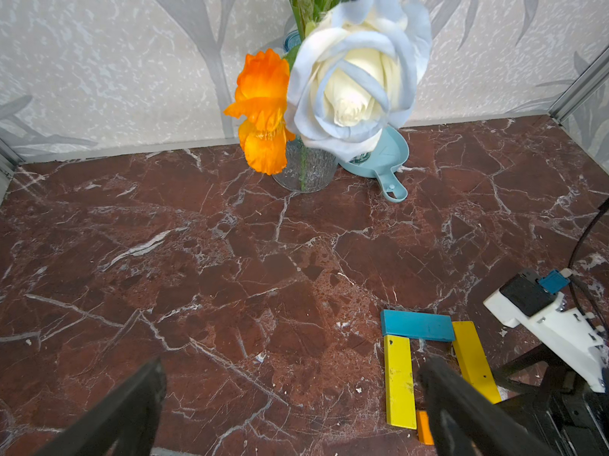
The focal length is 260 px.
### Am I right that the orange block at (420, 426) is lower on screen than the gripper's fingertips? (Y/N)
Y

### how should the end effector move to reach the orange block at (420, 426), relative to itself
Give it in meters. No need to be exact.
0.14 metres right, then 0.22 metres down, then 0.10 metres forward

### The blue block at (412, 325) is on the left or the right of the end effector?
Right

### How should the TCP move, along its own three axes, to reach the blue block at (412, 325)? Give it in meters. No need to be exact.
0.16 metres right, then 0.17 metres down, then 0.18 metres forward

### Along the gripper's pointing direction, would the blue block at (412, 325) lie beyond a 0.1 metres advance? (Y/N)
Y

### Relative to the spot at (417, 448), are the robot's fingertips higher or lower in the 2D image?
Higher

